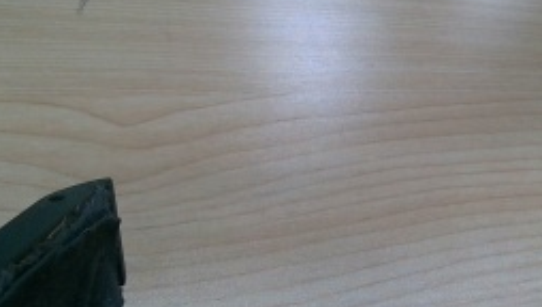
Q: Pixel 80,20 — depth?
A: 19.3 centimetres
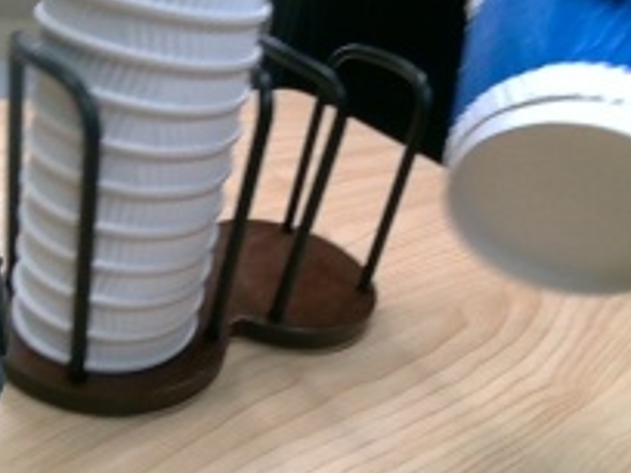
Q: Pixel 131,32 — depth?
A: 19.9 centimetres
